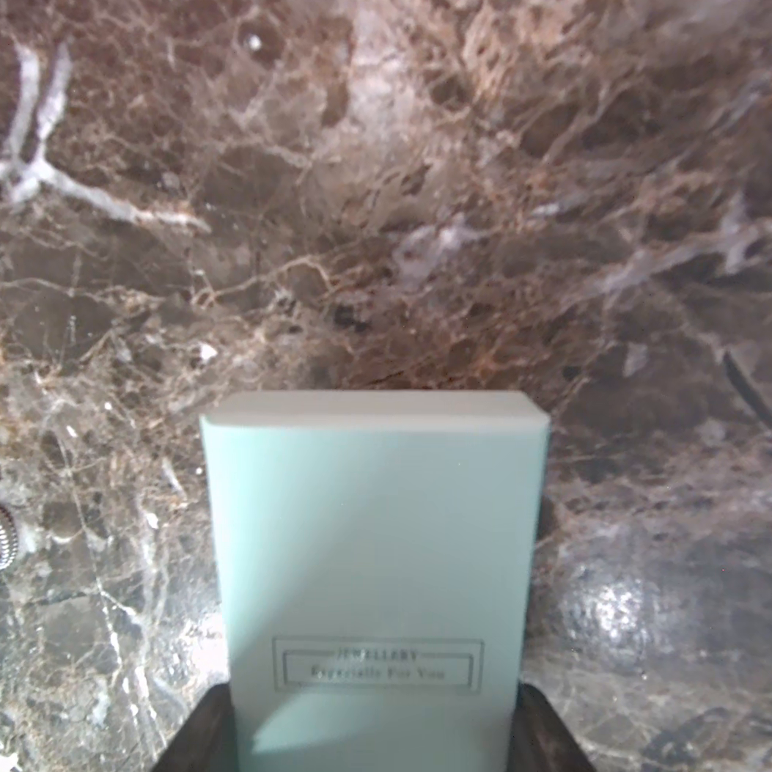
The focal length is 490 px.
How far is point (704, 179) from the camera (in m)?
0.092
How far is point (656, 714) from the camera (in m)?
0.112
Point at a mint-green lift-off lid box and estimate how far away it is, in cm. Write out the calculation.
Position in the image: (377, 493)
Opposite edges: (223, 617), (523, 619)
Size in pixels = √((523 - 223)² + (619 - 617)²) = 300 px
Real size ≈ 4.9 cm
Depth = focal length × real size / size in pixels = 490 × 4.9 / 300 = 8.0 cm
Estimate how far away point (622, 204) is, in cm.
9.6
